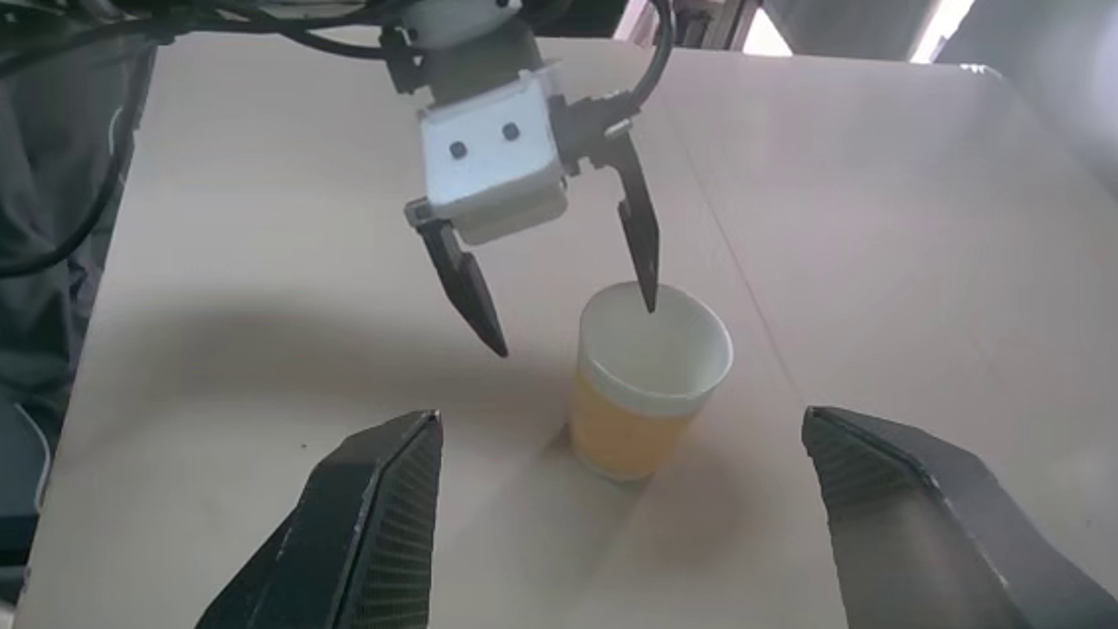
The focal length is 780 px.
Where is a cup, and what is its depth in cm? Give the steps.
Pixel: (675, 366)
Edge pixels: (576, 451), (688, 295)
Size in the image = sqrt((688 - 576)^2 + (451 - 295)^2) = 192 px
Actual size: about 9.8 cm
Depth = focal length * actual size / size in the image = 780 * 9.8 / 192 = 39.8 cm
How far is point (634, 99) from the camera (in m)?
0.280
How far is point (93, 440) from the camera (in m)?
0.372
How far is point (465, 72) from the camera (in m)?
0.290
